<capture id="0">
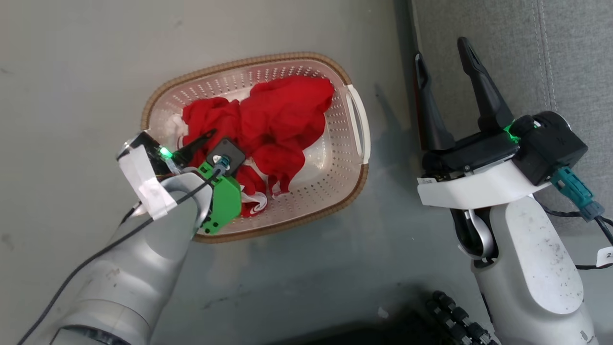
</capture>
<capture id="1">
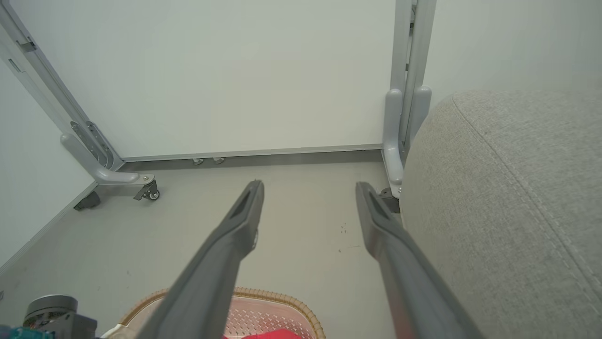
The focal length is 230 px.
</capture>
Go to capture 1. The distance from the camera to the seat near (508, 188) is 18 cm.
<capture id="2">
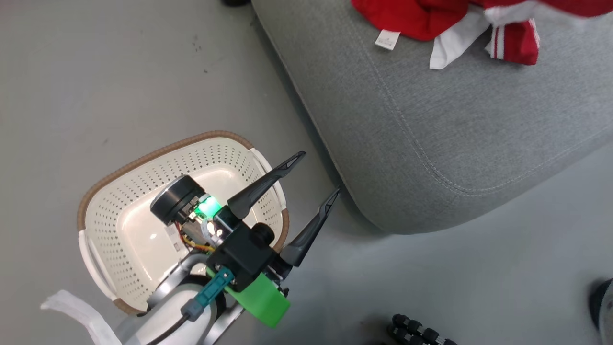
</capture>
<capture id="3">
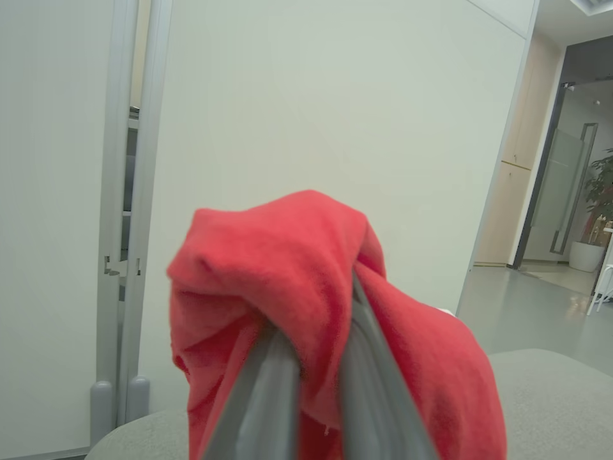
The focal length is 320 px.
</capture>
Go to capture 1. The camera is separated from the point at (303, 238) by 55 cm.
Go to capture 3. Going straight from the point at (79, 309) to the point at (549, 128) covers 469 cm.
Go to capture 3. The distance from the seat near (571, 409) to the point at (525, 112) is 386 cm.
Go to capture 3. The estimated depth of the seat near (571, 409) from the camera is 57 cm.
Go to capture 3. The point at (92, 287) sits 59 cm from the camera.
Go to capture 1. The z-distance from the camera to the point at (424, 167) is 31 cm.
